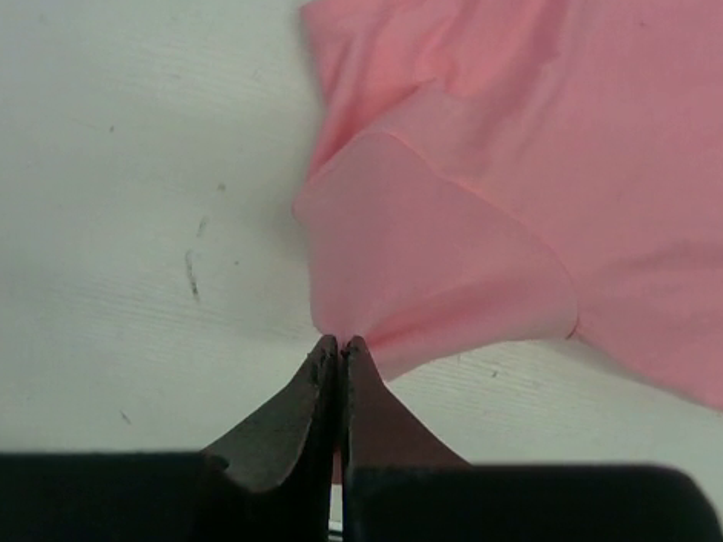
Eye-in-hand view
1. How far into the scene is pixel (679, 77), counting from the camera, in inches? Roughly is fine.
14in
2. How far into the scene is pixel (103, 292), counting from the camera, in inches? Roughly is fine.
13in
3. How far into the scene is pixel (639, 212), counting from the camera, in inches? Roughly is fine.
14in
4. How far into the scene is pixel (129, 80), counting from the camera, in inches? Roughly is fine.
12in
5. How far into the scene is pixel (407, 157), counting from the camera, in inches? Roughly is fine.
13in
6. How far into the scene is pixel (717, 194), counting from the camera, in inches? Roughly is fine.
14in
